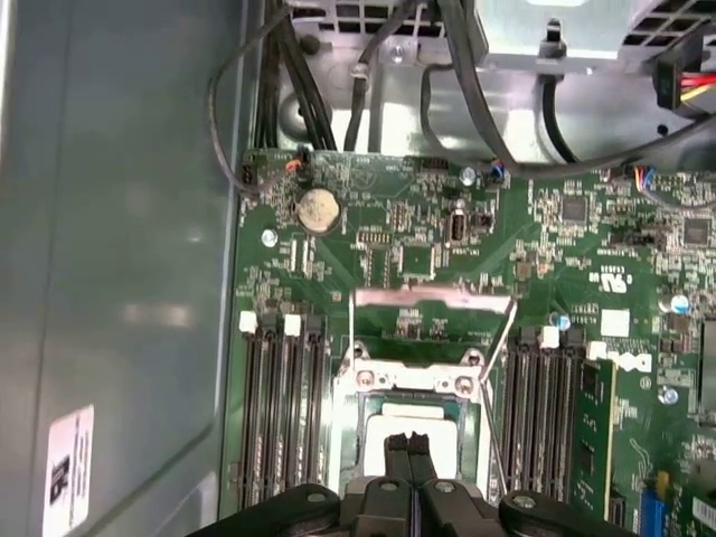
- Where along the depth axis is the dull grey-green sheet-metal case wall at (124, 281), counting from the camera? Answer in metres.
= 0.127
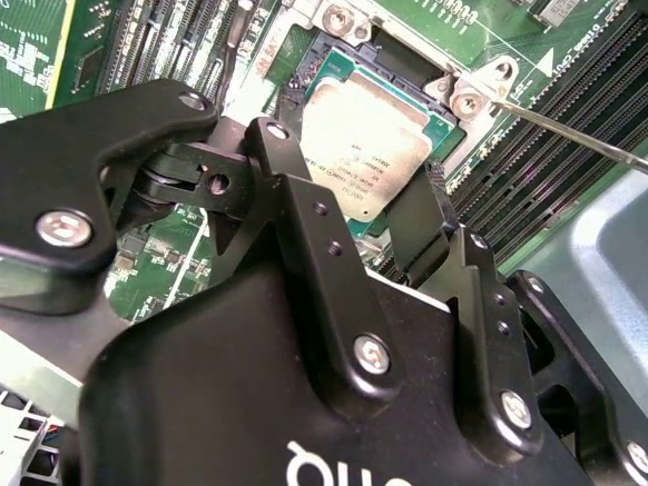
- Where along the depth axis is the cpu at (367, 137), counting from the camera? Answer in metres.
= 0.135
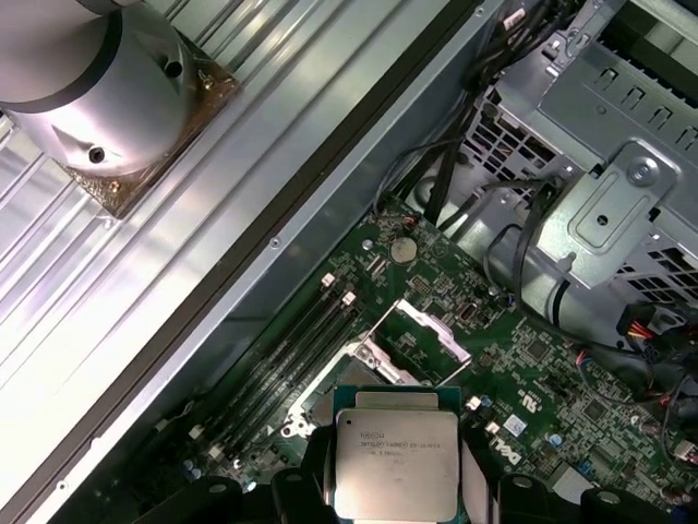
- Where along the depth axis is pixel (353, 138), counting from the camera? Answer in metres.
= 0.188
